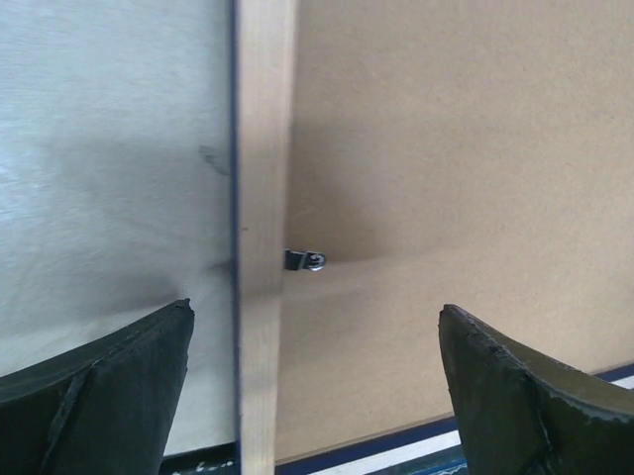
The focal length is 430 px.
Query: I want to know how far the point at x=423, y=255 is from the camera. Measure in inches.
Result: 7.3
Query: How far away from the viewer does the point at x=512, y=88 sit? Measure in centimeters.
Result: 16.1
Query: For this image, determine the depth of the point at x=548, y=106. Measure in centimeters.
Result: 17.1
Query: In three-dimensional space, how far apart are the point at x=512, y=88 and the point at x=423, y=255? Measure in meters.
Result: 0.076
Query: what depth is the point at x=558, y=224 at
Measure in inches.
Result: 8.1
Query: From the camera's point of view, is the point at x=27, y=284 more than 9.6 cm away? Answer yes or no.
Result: yes
